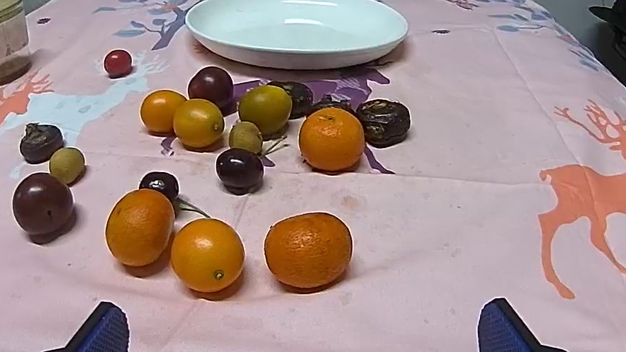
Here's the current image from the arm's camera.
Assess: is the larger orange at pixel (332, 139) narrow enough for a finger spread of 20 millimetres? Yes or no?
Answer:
no
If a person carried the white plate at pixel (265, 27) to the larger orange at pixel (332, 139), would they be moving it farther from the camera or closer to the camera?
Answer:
closer
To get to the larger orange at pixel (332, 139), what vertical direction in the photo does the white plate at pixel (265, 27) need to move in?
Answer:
down
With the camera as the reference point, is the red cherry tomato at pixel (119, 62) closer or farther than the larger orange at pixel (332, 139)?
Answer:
farther
